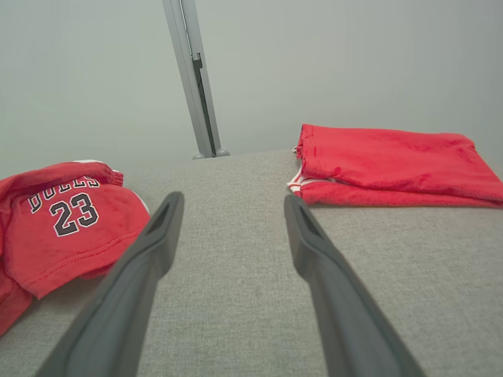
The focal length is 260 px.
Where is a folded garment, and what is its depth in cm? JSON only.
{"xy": [395, 165], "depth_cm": 28.1}
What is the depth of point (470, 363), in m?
0.140
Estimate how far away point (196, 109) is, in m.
0.671
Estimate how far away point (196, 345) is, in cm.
17.0
